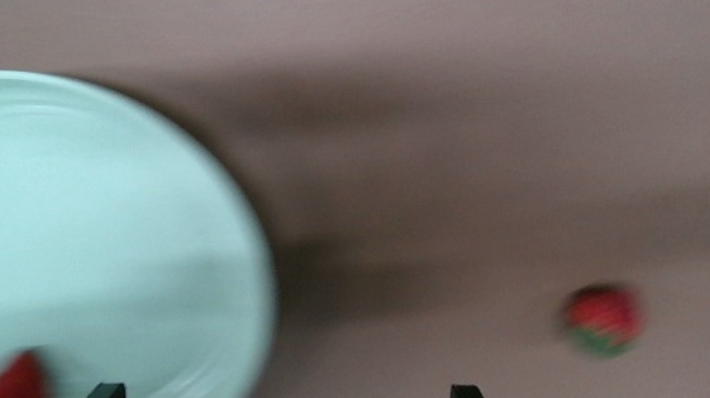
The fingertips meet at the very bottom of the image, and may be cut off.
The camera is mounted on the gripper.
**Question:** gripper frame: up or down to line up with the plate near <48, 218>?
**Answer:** up

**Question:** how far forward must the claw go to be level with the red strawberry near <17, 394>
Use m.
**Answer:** 0.09 m

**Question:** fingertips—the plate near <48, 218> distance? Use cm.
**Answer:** 15 cm

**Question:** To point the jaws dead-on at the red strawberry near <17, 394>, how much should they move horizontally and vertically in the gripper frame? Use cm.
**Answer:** left 13 cm and down 4 cm

